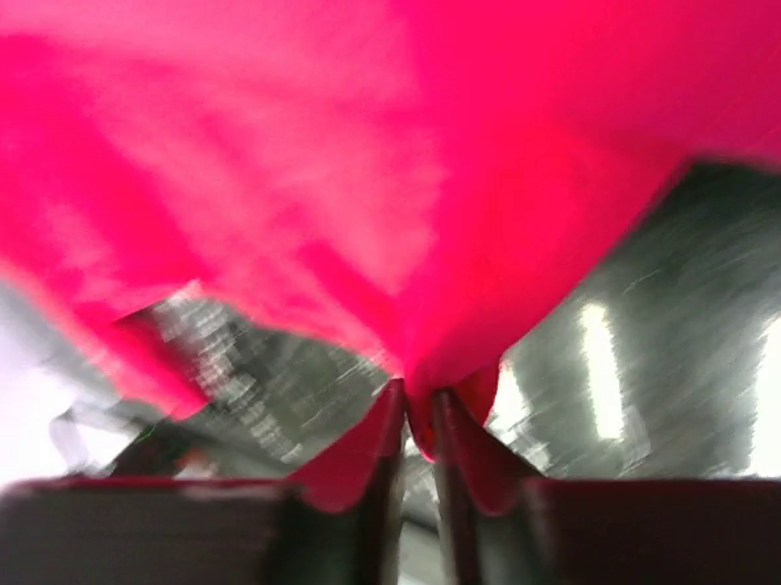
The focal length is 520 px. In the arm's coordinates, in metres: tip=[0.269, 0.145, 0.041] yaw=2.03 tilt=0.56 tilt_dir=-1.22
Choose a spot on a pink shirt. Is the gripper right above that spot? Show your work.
Pink shirt: pixel (393, 171)
Spot straight below the gripper: (476, 313)
Gap right in the picture ≈ -0.028 m
Gap up in the picture ≈ 0.044 m
Picture right, in the arm's axes = (cos(yaw), sin(yaw)) = (cos(2.03), sin(2.03)) = (-0.443, 0.896)
Picture up, in the arm's axes = (-sin(yaw), cos(yaw)) = (-0.896, -0.443)
Move = gap right × picture right + gap up × picture up = -0.028 × (-0.443, 0.896) + 0.044 × (-0.896, -0.443) = (-0.027, -0.045) m
New position = tip + move = (0.269, 0.145) + (-0.027, -0.045) = (0.242, 0.100) m
Distance to move = √((-0.027)² + (-0.045)²) = 0.052 m
Lined up (within 0.02 m)? 0.052 ≥ 0.02, so no
